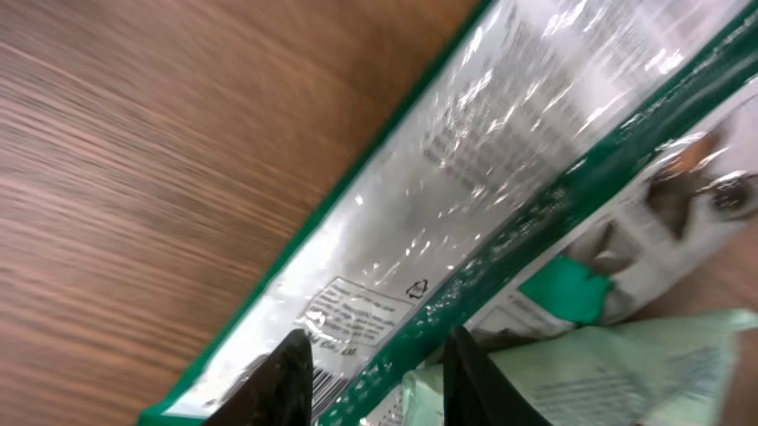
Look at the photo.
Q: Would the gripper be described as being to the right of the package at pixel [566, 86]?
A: no
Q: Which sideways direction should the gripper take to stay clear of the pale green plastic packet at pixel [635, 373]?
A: left
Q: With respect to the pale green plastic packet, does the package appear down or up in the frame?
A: up
